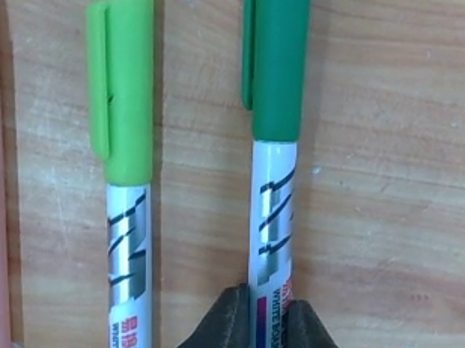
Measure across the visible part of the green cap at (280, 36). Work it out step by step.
Actual span ~ 1.4 cm
Edges: (244, 34), (306, 39)
Span in pixels = sqrt((306 - 244)**2 + (39 - 34)**2) = 62 px
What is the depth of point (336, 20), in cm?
13.3
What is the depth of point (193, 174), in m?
0.141
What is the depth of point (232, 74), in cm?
13.5
